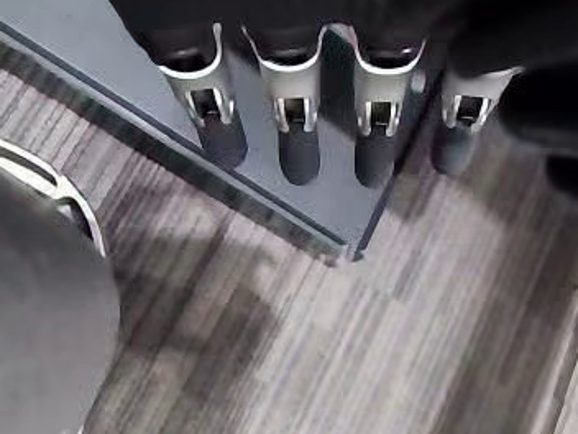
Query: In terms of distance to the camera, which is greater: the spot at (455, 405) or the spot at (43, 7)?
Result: The spot at (455, 405).
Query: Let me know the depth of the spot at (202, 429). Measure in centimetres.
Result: 58.8 cm.
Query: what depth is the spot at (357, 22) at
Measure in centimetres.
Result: 8.6 cm.
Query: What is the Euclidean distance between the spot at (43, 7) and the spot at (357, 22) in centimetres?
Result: 45.4 cm.
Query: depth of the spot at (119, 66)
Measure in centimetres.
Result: 47.4 cm.
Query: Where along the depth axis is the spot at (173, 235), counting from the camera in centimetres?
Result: 61.4 cm.
